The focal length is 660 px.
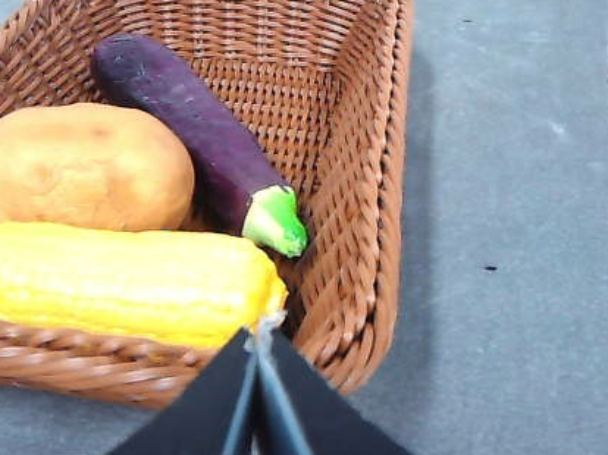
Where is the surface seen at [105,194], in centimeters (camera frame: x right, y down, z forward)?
(-7.0, -1.2, 23.0)

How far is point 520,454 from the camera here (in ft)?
0.757

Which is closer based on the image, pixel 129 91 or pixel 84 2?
pixel 129 91

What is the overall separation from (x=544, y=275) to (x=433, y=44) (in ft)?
0.676

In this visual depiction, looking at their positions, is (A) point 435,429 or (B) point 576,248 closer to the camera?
(A) point 435,429

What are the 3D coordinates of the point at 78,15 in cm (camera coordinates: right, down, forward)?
(-12.3, -11.6, 35.5)

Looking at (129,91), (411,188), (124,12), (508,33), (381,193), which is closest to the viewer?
(381,193)

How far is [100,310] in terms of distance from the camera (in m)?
0.209

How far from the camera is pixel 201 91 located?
0.301 meters

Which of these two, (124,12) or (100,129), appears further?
(124,12)

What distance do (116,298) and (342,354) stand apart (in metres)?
0.077

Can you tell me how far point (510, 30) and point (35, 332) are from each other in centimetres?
38.4

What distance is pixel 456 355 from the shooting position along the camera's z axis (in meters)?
0.259

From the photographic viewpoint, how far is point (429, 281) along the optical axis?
11.27 inches

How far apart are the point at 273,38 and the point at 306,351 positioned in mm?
258

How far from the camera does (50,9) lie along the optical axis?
333mm

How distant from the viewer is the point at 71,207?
23.0 cm

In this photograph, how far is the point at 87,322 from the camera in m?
0.210

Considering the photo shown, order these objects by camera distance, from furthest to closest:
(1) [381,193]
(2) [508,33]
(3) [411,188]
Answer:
(2) [508,33] > (3) [411,188] > (1) [381,193]

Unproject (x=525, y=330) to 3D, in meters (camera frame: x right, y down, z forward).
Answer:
(0.087, 0.041, 0.269)

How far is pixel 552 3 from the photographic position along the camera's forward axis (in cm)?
48.9

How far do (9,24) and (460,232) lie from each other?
23.7cm

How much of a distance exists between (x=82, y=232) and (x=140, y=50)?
0.127 m
